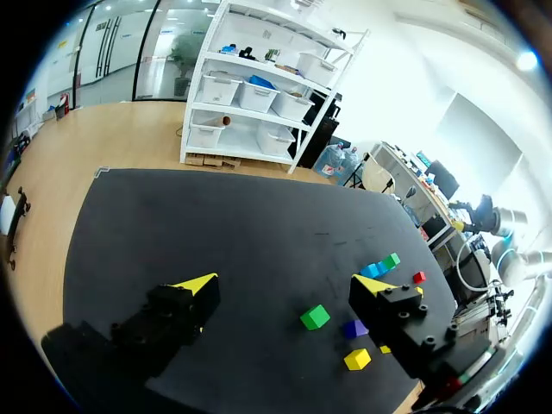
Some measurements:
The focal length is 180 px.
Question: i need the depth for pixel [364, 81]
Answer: 185 cm

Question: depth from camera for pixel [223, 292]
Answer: 24 cm

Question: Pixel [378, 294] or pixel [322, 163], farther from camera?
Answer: Pixel [322, 163]

